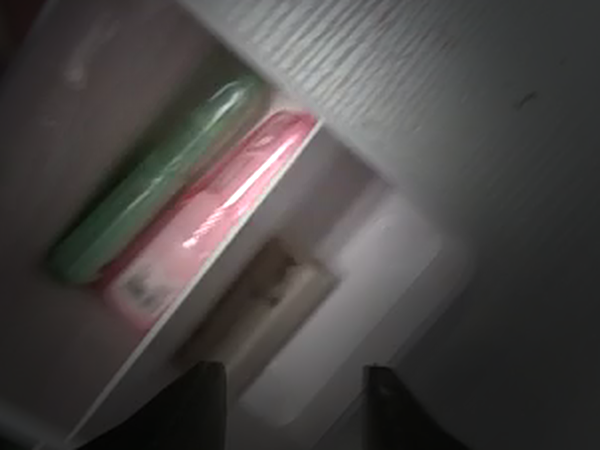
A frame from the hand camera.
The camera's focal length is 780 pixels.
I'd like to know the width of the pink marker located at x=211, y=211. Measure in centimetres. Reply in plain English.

The span of the pink marker located at x=211, y=211 from edge to edge is 2.0 cm.

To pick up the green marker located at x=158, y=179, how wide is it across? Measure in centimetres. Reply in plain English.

Measured across, the green marker located at x=158, y=179 comes to 1.4 cm.

